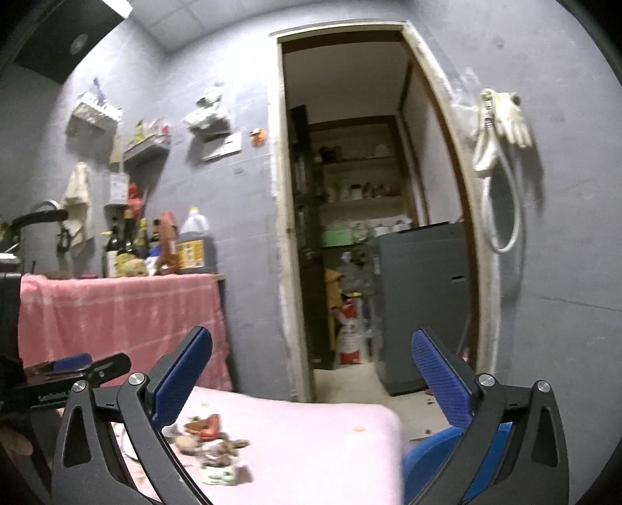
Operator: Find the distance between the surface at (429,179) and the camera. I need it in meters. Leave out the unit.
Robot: 1.54
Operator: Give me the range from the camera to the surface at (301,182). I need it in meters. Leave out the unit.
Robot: 1.65
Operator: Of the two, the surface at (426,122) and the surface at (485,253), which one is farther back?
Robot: surface at (426,122)
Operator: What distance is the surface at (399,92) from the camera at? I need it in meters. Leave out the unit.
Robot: 1.57
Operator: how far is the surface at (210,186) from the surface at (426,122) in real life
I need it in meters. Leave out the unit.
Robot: 1.44
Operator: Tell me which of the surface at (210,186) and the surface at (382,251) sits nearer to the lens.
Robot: surface at (210,186)
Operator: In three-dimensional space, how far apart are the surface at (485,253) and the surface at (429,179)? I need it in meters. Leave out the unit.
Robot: 1.07
